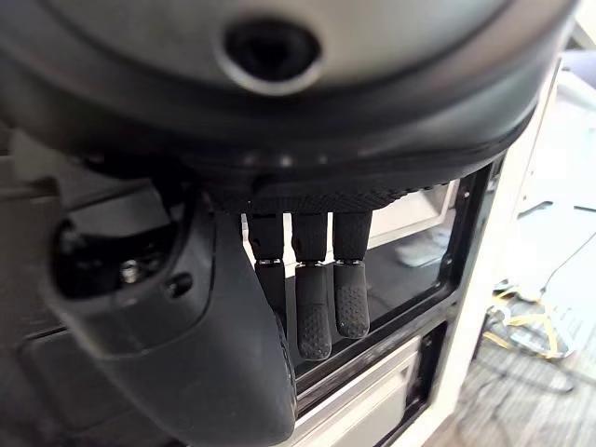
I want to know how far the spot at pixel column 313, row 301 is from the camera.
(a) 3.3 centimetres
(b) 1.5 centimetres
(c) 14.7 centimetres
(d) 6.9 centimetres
(c) 14.7 centimetres
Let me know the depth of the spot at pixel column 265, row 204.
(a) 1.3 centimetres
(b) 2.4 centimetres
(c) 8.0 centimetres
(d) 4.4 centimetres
(c) 8.0 centimetres
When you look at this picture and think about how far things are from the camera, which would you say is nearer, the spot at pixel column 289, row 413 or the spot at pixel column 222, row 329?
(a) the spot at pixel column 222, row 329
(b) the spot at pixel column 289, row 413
(a) the spot at pixel column 222, row 329
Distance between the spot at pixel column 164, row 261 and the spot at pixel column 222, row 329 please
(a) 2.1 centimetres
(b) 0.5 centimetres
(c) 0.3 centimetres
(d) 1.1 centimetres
(a) 2.1 centimetres
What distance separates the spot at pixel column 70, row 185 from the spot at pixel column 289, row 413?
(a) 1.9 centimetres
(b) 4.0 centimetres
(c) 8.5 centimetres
(c) 8.5 centimetres
